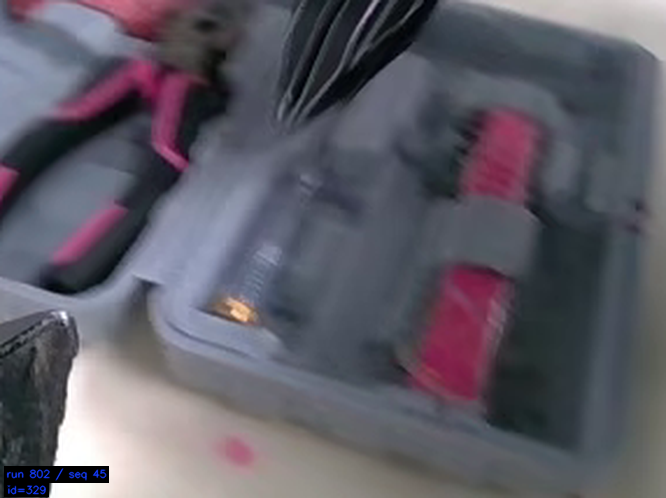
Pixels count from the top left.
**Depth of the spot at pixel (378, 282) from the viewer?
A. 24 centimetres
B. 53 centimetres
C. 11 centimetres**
A

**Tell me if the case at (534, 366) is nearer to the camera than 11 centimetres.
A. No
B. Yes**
A

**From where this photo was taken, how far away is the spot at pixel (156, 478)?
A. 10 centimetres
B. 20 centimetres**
B

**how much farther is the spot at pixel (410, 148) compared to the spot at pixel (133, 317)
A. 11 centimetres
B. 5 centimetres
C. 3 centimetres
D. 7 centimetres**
B

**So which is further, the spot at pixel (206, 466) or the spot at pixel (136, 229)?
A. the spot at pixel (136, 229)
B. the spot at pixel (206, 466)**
A

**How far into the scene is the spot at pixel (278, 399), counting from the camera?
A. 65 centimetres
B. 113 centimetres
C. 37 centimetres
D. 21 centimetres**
D

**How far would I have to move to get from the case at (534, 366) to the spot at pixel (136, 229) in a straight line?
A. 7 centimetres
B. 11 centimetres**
B

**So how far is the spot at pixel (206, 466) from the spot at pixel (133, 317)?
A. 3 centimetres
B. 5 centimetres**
B

